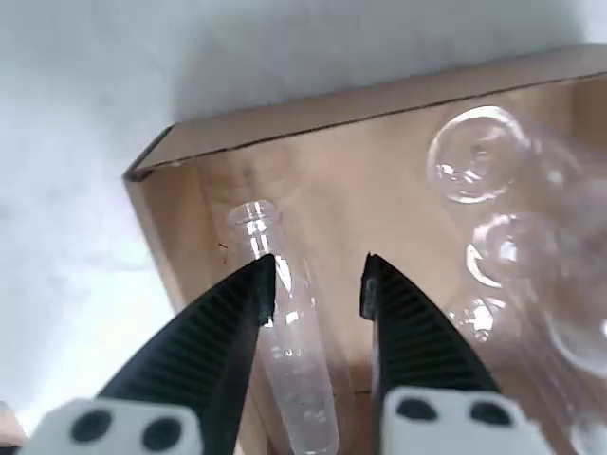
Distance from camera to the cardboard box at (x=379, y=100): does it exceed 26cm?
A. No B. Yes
A. No
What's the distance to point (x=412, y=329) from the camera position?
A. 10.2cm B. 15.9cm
A. 10.2cm
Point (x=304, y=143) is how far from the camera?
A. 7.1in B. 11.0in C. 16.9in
A. 7.1in
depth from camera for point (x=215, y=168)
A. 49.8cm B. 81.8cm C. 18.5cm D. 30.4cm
C. 18.5cm
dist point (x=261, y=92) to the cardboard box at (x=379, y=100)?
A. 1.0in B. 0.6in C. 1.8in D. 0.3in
C. 1.8in
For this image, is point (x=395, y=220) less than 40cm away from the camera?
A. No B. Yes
B. Yes
